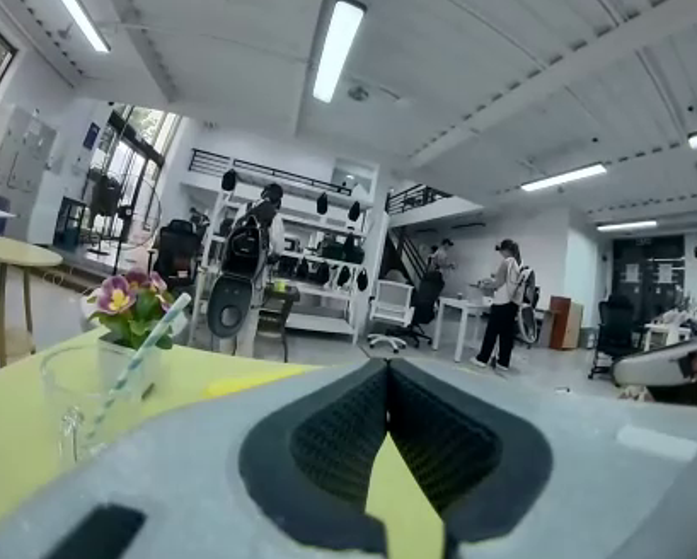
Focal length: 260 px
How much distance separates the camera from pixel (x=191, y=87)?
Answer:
2.63 meters
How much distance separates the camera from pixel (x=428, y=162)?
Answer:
3.65 meters
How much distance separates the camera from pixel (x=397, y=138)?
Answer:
3.20 meters
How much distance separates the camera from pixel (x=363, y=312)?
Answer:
3.67 meters
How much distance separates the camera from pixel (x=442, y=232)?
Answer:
5.58 meters
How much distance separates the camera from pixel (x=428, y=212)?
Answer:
5.25 meters
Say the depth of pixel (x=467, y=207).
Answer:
4.65 meters
